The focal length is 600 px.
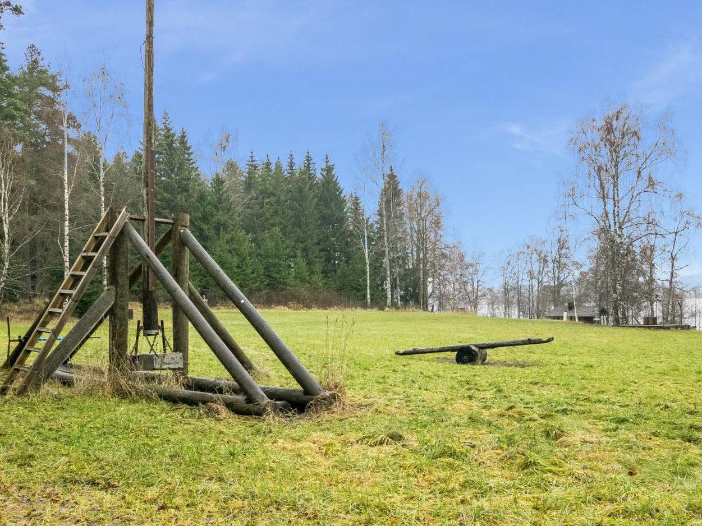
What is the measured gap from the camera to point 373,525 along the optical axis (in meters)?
3.43

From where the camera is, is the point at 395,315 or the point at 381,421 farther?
the point at 395,315

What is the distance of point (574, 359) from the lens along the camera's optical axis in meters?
12.2

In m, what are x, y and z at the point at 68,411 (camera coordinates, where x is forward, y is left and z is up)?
(6.86, 2.95, -1.57)

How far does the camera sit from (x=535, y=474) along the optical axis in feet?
13.8

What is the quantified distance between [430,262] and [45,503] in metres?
47.2

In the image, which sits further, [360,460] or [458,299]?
[458,299]

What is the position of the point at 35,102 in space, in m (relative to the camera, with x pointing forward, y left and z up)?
(37.80, 18.20, 9.42)

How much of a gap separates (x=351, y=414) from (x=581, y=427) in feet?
7.81

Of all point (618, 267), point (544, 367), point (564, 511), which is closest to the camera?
point (564, 511)

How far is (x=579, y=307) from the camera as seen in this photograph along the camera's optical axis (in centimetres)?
5028

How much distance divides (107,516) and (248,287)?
4060cm

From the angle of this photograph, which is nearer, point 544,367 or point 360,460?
point 360,460

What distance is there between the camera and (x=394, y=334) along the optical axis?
20.3 m

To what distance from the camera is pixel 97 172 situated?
114ft

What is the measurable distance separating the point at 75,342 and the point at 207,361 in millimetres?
3819

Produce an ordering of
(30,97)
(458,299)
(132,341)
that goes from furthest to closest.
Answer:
1. (458,299)
2. (30,97)
3. (132,341)

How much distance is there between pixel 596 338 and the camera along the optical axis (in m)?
19.3

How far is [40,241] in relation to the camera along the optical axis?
3548cm

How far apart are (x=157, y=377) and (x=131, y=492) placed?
403 cm

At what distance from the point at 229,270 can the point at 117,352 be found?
3483 centimetres

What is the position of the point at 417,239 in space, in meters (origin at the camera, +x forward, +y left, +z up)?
(46.50, -5.27, 1.79)

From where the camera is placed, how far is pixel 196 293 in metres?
8.63
